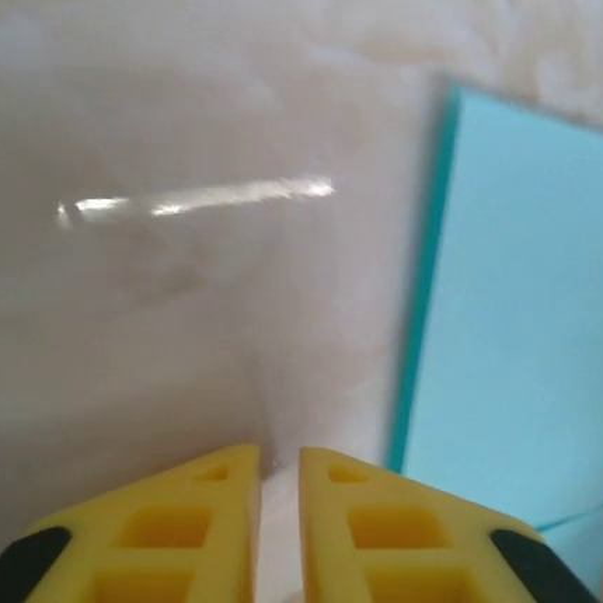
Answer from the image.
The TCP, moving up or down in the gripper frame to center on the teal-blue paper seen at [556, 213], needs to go 28 mm up.
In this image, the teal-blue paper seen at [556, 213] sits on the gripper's right.
